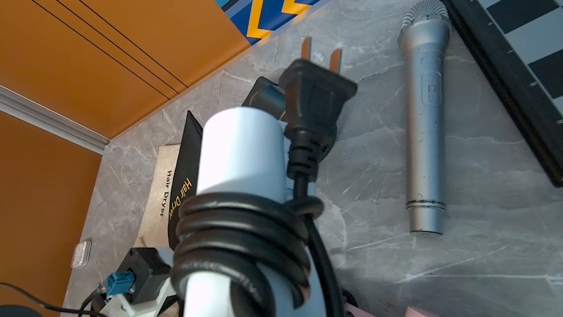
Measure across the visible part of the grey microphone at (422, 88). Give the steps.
Actual span ≈ 22.6 cm
Endpoints: (419, 232), (425, 0)
Apparent span = √((425 − 419)² + (232 − 0)²) = 232 px
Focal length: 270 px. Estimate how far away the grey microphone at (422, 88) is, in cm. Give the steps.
Depth = focal length × actual span / apparent span = 270 × 22.6 / 232 = 26.3 cm
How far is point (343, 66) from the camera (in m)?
0.39
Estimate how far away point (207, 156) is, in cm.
8.9
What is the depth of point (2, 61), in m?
0.64
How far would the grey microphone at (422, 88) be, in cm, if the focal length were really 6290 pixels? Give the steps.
Depth = focal length × actual span / apparent span = 6290 × 22.6 / 232 = 612.7 cm
